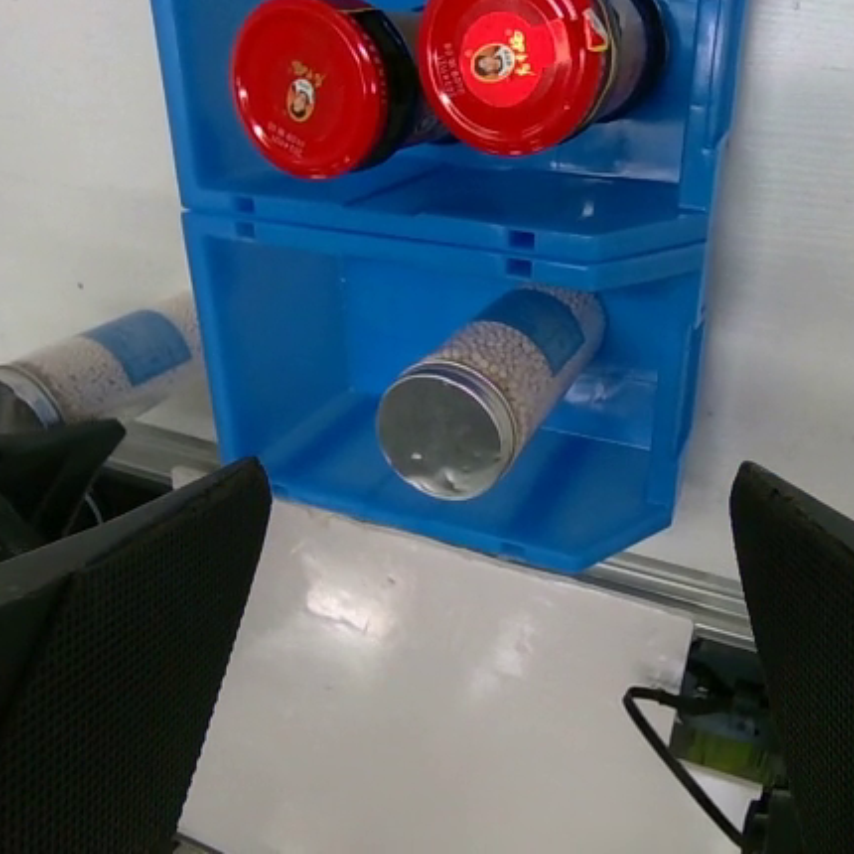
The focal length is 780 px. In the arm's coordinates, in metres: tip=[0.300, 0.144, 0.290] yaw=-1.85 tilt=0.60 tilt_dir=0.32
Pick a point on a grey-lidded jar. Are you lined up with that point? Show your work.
Grey-lidded jar: at (461, 412)
Where the gripper would land if lowered straight down: (699, 242)
Error right in the picture ≈ -0.072 m
Error up in the picture ≈ -0.054 m
Picture right, in the arm's axes = (cos(yaw), sin(yaw)) = (cos(-1.85), sin(-1.85)) = (-0.276, -0.961)
Picture up, in the arm's axes = (-sin(yaw), cos(yaw)) = (0.961, -0.276)
Move = error right × picture right + error up × picture up = -0.072 × (-0.276, -0.961) + (-0.054) × (0.961, -0.276) = (-0.032, 0.084) m
Target = tip + move = (0.300, 0.144) + (-0.032, 0.084) = (0.268, 0.228) m
Distance to move = √((-0.032)² + 0.084²) = 0.090 m
Lined up (within 0.02 m)? 0.090 ≥ 0.02, so no
